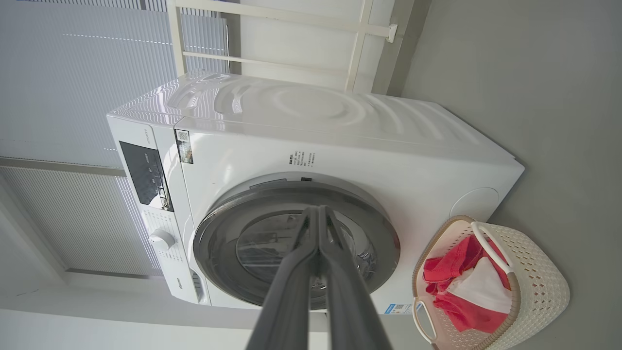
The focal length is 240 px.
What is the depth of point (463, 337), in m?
0.545
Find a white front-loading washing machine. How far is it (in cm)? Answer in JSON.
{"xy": [247, 148], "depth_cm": 43.2}
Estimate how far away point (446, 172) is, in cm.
46.1
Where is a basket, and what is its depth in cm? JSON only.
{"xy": [538, 285], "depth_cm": 36.1}
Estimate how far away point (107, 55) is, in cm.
112.1
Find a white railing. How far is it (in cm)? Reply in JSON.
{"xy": [381, 30], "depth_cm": 106.7}
